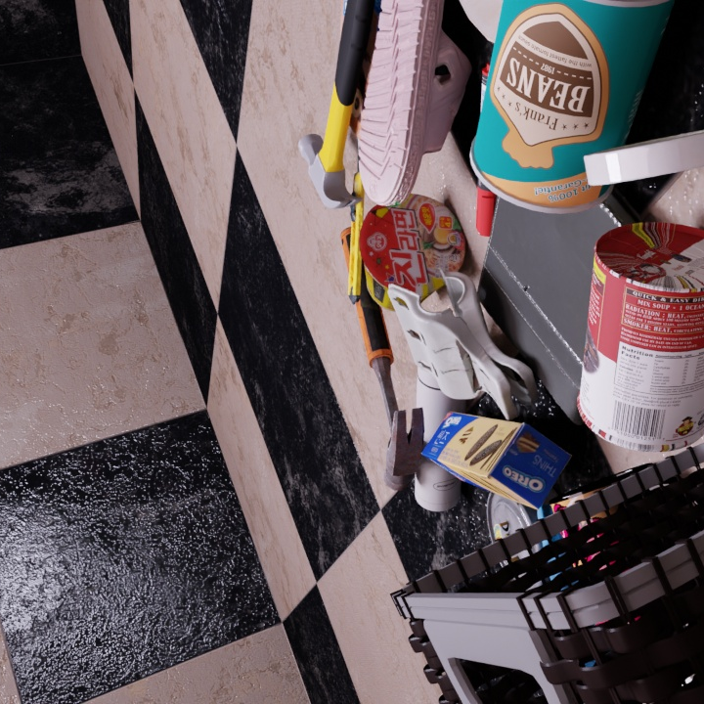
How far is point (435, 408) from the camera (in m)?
0.936
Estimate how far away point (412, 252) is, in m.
0.838
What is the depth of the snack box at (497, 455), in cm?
81.6
